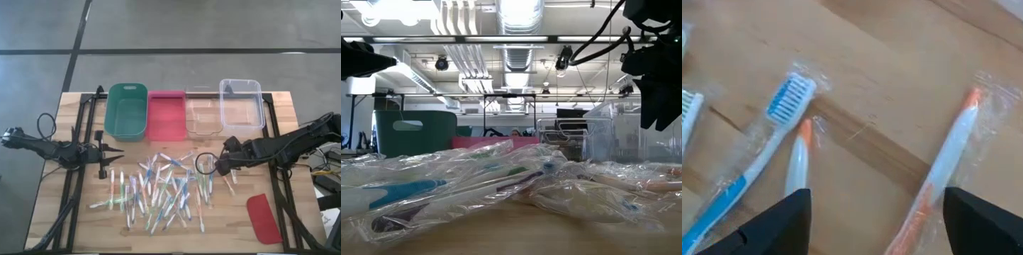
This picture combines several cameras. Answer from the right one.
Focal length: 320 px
Input: In which lateral direction, left or right, does the orange-accented toothbrush at (936, 188) sit relative to the gripper?
Output: right
Input: Determine if the end effector, advanced 1 inch along its pointing direction, would still be short of the orange-accented toothbrush at (936, 188). Write 1 for yes and 0 for no.
Output: 1
